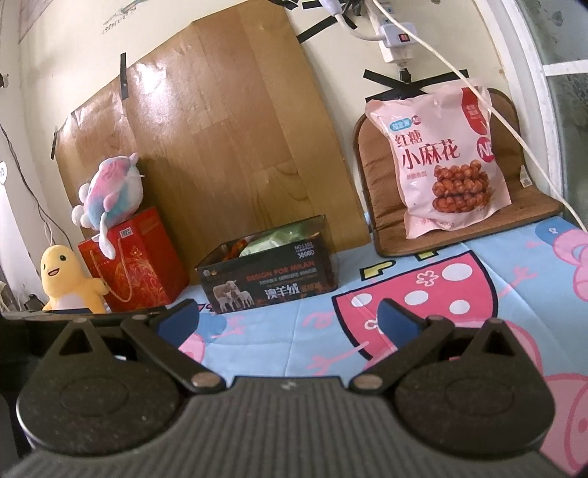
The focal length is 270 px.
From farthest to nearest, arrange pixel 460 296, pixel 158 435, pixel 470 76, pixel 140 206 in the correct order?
1. pixel 140 206
2. pixel 470 76
3. pixel 460 296
4. pixel 158 435

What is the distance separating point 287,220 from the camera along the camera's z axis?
54.4cm

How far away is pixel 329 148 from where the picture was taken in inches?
18.38

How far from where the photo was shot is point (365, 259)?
16.70 inches

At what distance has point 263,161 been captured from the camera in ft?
1.620

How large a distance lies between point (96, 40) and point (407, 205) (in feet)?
2.741

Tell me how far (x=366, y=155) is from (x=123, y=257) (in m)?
0.517

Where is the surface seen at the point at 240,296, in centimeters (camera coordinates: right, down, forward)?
(-6.7, 8.9, 39.3)

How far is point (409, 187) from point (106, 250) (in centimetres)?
55.5

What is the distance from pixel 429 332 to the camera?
0.075 metres

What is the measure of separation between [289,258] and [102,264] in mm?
440

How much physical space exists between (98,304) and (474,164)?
766mm

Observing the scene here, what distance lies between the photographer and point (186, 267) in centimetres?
60.7

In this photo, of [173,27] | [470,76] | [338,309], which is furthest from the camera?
[173,27]

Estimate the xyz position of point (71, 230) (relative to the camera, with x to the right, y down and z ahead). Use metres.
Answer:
(-0.671, -0.017, 0.661)

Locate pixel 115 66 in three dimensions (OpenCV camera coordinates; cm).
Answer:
(-41.1, -40.8, 46.6)

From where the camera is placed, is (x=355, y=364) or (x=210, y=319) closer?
(x=355, y=364)

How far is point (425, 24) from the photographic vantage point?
355 millimetres

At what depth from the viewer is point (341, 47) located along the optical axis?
40.8 cm

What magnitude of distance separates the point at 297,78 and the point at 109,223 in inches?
17.65

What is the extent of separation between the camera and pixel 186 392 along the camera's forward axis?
0.054 metres

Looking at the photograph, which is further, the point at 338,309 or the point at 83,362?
the point at 338,309

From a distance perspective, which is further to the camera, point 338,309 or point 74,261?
point 74,261
